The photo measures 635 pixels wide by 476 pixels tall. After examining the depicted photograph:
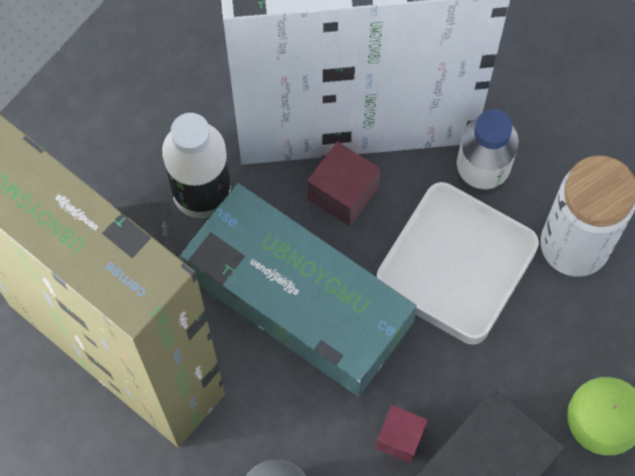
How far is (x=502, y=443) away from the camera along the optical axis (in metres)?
1.185

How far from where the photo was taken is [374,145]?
4.296 ft

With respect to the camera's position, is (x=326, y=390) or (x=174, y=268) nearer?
(x=174, y=268)

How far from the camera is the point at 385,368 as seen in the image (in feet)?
4.134

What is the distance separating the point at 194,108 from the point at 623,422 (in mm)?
460

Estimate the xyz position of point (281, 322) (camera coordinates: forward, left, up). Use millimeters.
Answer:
(1221, 29, -68)

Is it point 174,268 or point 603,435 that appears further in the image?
point 603,435

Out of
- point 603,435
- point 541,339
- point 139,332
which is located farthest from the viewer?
point 541,339

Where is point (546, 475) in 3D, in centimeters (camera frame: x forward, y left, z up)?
(123.0, -18.5, -19.3)

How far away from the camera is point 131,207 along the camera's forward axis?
1.308 m

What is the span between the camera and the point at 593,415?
119.1 cm

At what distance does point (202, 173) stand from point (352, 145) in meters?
0.153

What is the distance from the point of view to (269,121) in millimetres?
1241

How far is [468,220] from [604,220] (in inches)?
6.49

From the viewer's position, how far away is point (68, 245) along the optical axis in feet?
3.135

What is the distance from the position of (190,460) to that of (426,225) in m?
0.282

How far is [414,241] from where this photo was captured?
50.97 inches
